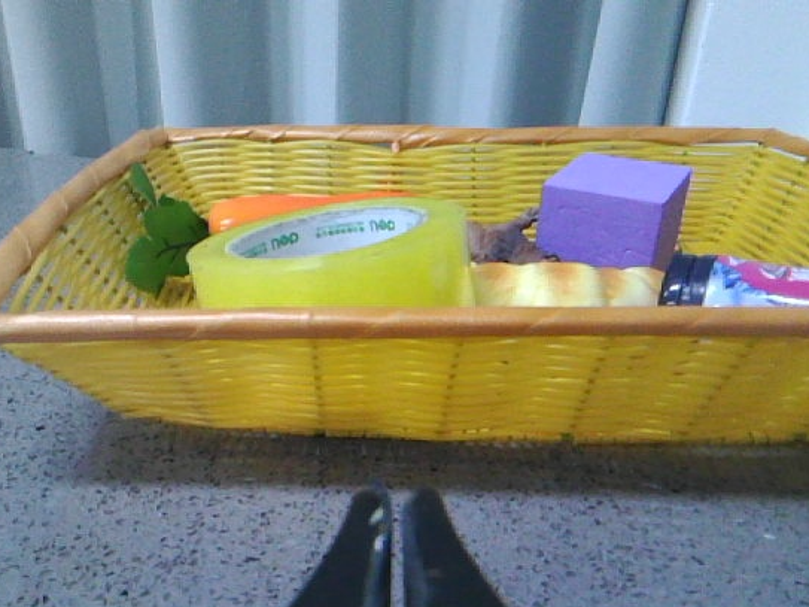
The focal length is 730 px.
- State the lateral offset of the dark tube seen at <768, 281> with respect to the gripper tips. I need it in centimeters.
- right 15 centimeters
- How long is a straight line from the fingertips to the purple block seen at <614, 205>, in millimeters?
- 283 millimeters
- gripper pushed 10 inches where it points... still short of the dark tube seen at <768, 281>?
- no
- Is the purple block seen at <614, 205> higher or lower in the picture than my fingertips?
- higher
